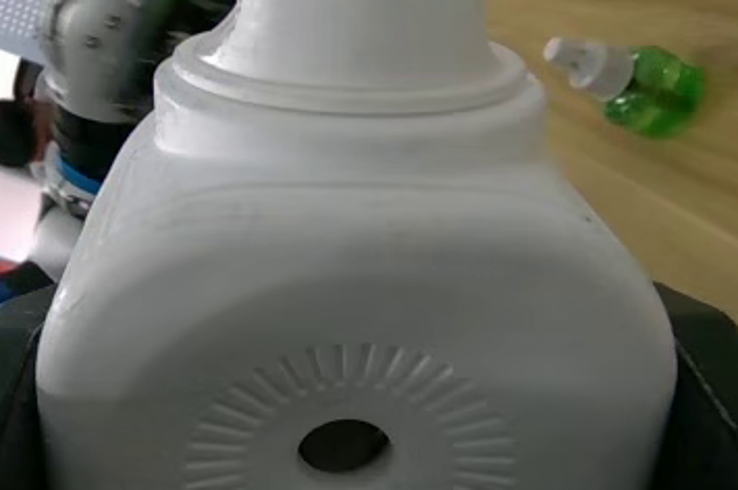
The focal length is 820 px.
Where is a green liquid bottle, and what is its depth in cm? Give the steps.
Pixel: (649, 88)
Edge pixels: (548, 47), (695, 110)
Size in pixels = √((695 - 548)² + (110 - 47)²) = 160 px
Actual size ≈ 8.3 cm
Depth = focal length × actual size / size in pixels = 820 × 8.3 / 160 = 42.5 cm
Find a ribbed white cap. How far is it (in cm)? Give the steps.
Pixel: (597, 67)
Edge pixels: (546, 54), (631, 80)
Size in pixels = √((631 - 546)² + (80 - 54)²) = 89 px
Actual size ≈ 4.4 cm
Depth = focal length × actual size / size in pixels = 820 × 4.4 / 89 = 40.5 cm
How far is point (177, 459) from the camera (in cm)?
7.1
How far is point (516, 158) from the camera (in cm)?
7.0
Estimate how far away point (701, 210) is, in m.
0.389
